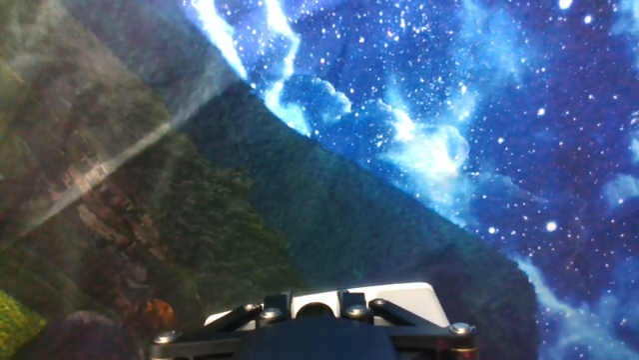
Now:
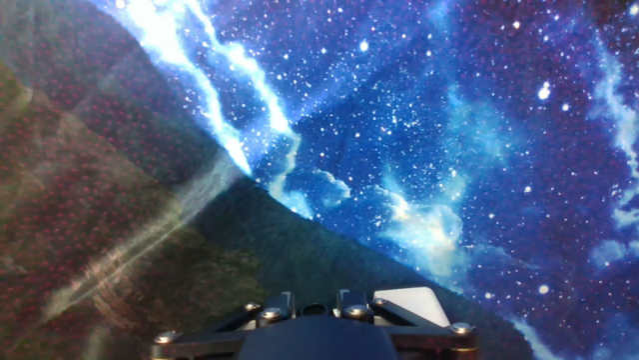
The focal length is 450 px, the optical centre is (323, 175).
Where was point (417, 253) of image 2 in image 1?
[419, 178]
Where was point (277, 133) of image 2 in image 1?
[274, 32]
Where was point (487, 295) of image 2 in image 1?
[491, 230]
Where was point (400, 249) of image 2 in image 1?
[401, 173]
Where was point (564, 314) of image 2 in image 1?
[572, 255]
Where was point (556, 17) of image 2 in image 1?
out of view
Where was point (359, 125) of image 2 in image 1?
[364, 28]
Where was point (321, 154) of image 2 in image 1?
[322, 60]
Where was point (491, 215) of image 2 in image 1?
[500, 139]
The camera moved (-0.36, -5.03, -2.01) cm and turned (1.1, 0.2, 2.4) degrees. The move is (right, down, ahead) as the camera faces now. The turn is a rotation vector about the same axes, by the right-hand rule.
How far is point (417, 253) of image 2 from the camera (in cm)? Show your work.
Same point in image 1: (419, 178)
Lens distortion: small
With the camera's turn undone = (419, 178) rotated by (-1.1, -0.2, -2.4) degrees = (418, 183)
Disparity in y = 183 - 253 = -70 px
Pixels from centre = 183 - 175 = 8 px
Depth = (focal length × move down - pixels from centre × move ahead) / disparity = (450 × (-5.03) - 8 × (-2.01)) / (-70) = (-2263.5 - (-16.08)) / (-70) = -2247.42 / (-70) = 32.1 cm
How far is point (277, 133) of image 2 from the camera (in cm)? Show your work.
Same point in image 1: (274, 32)
Lens distortion: small
With the camera's turn undone = (274, 32) rotated by (-1.1, -0.2, -2.4) degrees = (267, 44)
Disparity in y = 44 - 133 = -89 px
Pixels from centre = 44 - 175 = -131 px
Depth = (focal length × move down - pixels from centre × move ahead) / disparity = (450 × (-5.03) - (-131) × (-2.01)) / (-89) = (-2263.5 - 263.31) / (-89) = -2526.81 / (-89) = 28.4 cm
